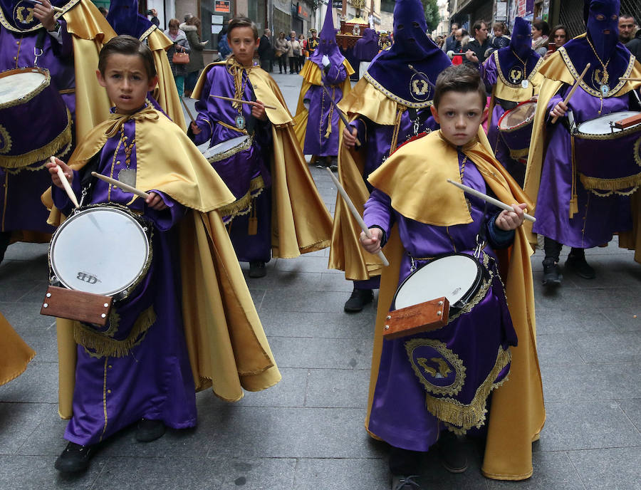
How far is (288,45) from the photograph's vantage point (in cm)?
2270

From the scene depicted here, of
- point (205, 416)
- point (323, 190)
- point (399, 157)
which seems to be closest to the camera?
point (399, 157)

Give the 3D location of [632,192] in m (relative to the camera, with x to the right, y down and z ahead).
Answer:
(2.10, -0.35, 4.08)

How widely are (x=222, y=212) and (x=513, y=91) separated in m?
3.41

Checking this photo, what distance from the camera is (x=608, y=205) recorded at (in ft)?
14.5

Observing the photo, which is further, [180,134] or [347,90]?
[347,90]

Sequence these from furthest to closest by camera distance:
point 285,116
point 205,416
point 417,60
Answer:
1. point 285,116
2. point 417,60
3. point 205,416

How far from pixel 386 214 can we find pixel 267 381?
3.11 ft

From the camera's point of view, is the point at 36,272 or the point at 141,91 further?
the point at 36,272

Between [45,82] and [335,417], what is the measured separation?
8.09 ft

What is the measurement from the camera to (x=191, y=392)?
2.66 metres

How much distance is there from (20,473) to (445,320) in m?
1.76

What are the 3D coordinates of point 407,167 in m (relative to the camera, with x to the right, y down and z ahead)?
(0.32, -0.29, 2.21)

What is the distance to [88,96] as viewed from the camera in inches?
148

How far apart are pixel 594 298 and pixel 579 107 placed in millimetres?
1336

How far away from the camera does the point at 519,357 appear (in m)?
2.26

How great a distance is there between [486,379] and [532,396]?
1.31 feet

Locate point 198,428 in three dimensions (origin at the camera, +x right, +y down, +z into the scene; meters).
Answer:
(-0.54, 0.81, 2.67)

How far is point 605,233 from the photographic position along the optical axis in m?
4.46

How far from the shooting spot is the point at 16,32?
12.7ft

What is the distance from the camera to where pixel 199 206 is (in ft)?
7.80

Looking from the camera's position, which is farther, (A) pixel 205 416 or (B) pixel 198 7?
(B) pixel 198 7

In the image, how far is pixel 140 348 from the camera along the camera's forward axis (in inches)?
99.9
